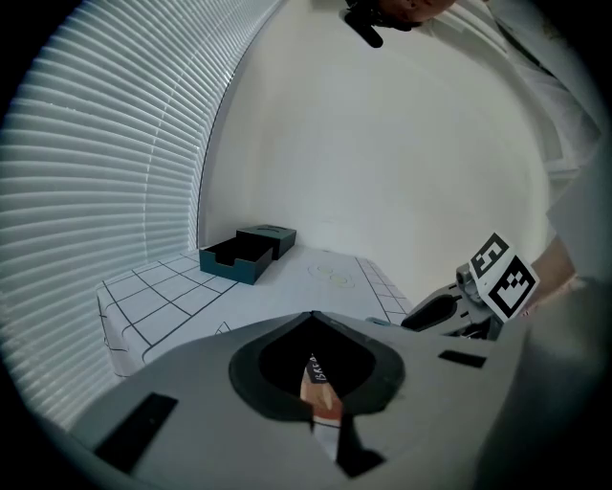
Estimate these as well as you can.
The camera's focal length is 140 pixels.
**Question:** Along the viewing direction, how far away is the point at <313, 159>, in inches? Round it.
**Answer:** 22in

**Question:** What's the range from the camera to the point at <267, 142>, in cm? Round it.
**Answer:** 57cm

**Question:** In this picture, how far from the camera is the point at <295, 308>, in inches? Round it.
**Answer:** 9in

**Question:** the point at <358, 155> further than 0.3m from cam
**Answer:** Yes

